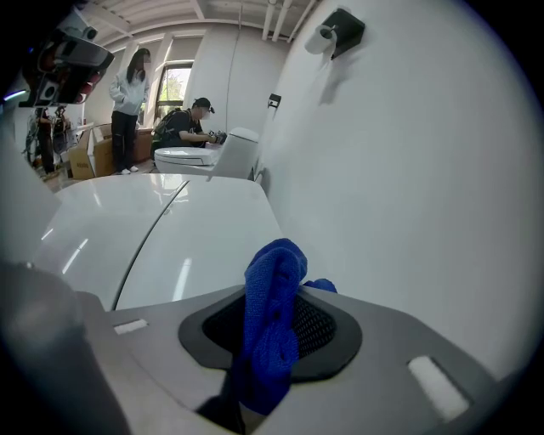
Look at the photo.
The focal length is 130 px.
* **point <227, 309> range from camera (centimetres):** 7
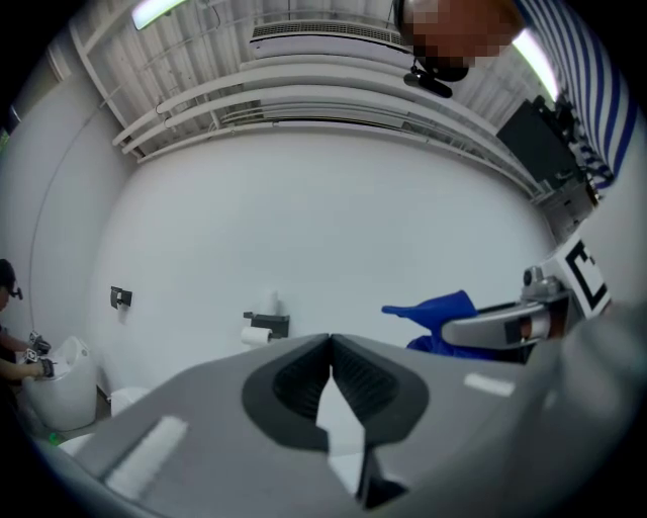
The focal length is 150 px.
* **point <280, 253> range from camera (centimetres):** 74
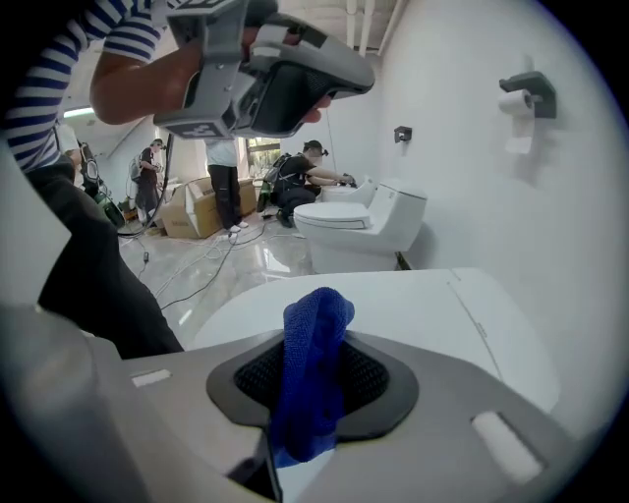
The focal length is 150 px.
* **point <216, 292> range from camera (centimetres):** 89
